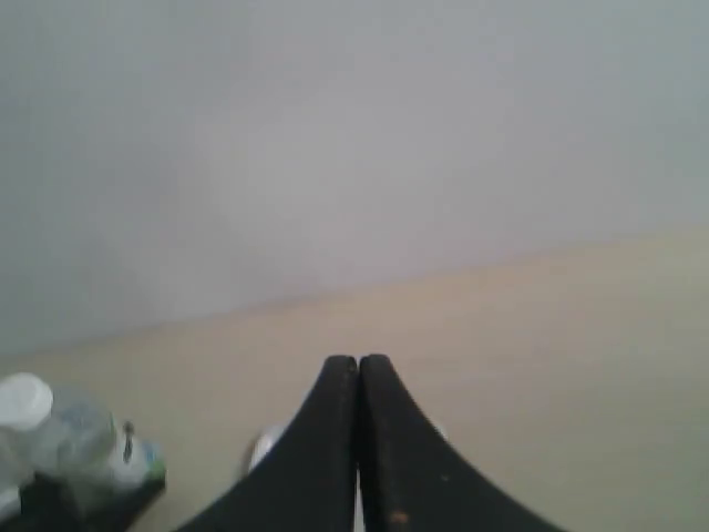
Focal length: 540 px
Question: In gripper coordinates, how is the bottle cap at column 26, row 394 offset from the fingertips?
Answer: Left 229mm; down 160mm; forward 229mm

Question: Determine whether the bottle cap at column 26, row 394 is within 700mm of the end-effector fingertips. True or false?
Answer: True

